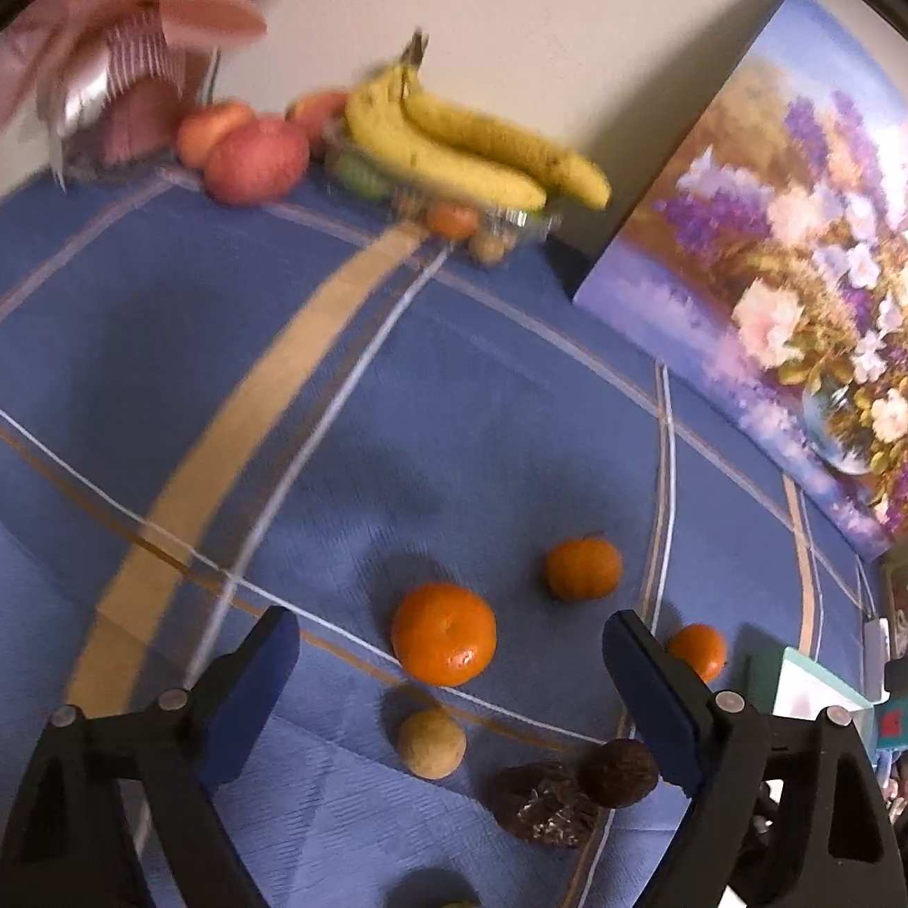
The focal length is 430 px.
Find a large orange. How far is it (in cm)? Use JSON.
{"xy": [445, 638], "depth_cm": 14.0}
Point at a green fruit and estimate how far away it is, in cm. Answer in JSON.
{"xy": [356, 174], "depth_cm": 24.3}
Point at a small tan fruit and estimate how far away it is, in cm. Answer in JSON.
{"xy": [430, 739], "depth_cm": 13.1}
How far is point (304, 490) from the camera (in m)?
0.17
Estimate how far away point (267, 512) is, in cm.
16.0
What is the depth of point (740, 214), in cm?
20.9
